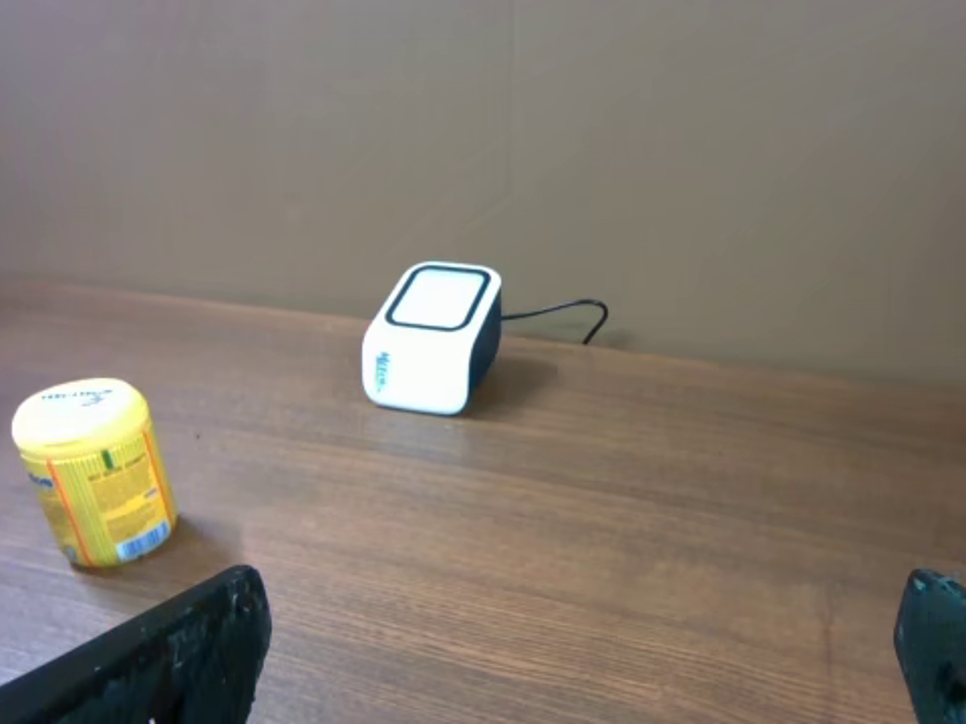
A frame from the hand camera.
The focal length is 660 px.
Question: Give me the side offset to the small yellow can, measured from the fingertips. In millimeters, please.
Answer: Left: 256 millimeters

Question: How far does the camera sit from the white barcode scanner in millimeters?
Answer: 506 millimeters

Question: Q: lateral offset of the white barcode scanner from the end effector's fingertips. In millimeters, please.
Answer: Left: 120 millimeters

Question: how far ahead along the gripper direction is the small yellow can
In millimeters, please.
Answer: 211 millimeters

